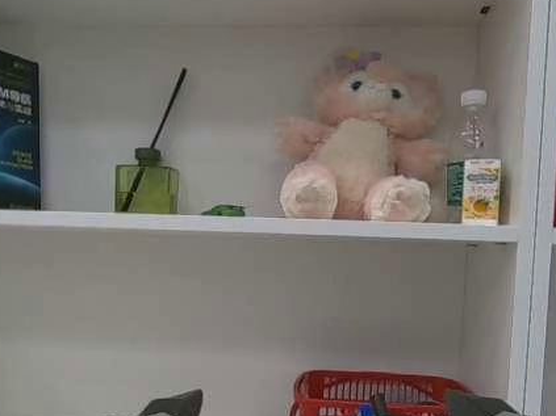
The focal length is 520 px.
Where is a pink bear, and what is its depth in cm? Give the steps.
Position in the image: (367, 166)
Opposite edges: (280, 133), (424, 138)
Span in the image = √((424 − 280)² + (138 − 133)²) = 144 px
True span ≈ 21.3 cm
Distance from the camera = focal length × true span ÷ span in the image = 520 × 21.3 ÷ 144 = 76.9 cm
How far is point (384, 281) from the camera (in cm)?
83.4
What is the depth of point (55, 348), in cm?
88.6
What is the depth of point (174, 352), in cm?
86.8
